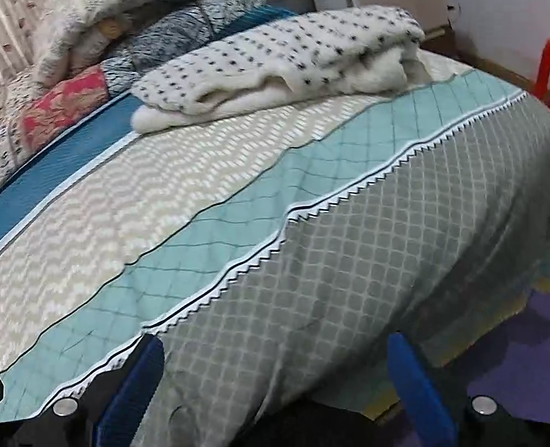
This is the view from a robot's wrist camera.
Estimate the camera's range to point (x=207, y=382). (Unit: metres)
approximately 0.212 metres

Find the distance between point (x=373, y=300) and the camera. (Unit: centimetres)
approximately 22.7 centimetres

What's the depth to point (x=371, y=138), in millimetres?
approximately 331 millimetres

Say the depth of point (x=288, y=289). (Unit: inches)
approximately 9.5 inches

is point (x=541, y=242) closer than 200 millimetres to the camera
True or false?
false

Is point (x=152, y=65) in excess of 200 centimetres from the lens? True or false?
false

